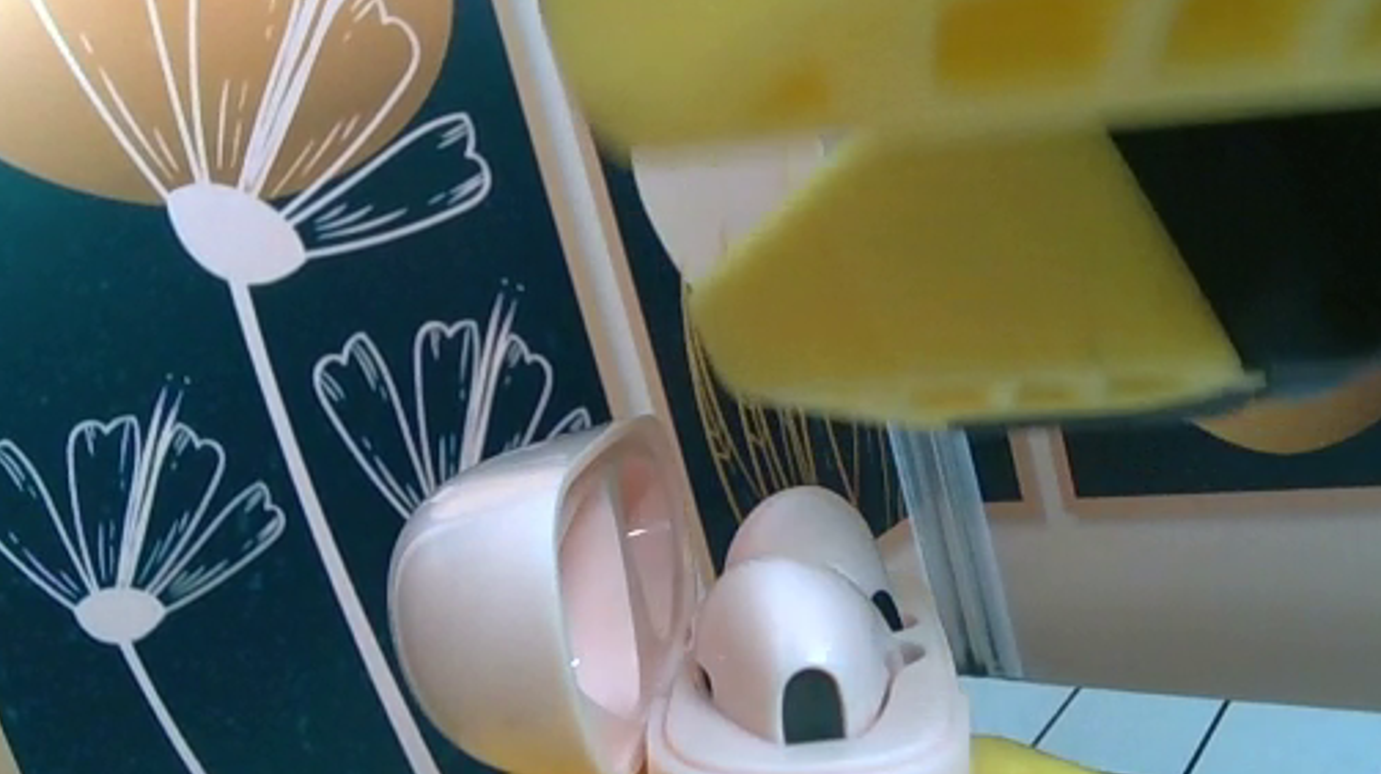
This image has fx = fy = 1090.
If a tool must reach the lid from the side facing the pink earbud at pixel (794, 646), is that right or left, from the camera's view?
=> right
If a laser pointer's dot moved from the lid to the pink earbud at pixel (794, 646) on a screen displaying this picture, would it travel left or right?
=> right
